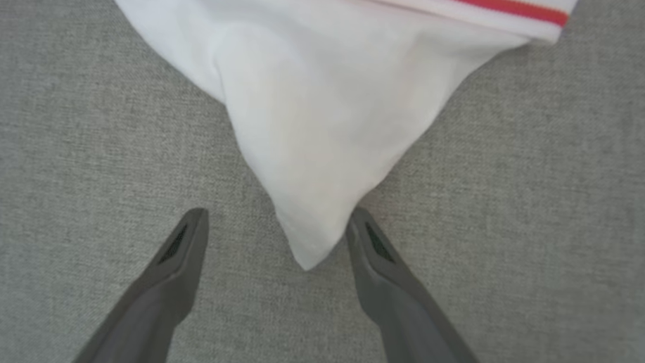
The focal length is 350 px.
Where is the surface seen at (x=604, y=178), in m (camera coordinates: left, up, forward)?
(-0.084, 0.001, 0.110)

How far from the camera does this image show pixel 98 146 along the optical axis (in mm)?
114

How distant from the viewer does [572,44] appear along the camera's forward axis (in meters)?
0.11

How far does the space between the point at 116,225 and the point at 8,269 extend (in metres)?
0.05

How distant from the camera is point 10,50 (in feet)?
0.39

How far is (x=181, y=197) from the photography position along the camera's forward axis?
11.2cm

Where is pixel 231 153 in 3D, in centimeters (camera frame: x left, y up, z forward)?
(3.0, 0.9, 11.2)

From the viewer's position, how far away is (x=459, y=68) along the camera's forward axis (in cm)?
10.7

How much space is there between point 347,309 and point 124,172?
8.8 centimetres

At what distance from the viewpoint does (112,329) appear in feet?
0.20

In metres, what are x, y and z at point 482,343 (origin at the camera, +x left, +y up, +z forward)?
(-0.048, -0.049, 0.107)

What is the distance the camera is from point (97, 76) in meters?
0.12

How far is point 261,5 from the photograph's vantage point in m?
0.10

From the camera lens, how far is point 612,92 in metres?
0.11

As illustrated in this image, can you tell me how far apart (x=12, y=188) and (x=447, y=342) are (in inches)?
5.86

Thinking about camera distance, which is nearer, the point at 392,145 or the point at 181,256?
the point at 181,256

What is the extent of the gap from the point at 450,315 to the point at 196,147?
0.10 meters

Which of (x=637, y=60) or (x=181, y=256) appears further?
(x=637, y=60)

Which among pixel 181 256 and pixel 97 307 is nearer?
pixel 181 256

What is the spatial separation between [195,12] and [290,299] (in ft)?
0.31

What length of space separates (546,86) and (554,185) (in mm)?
31
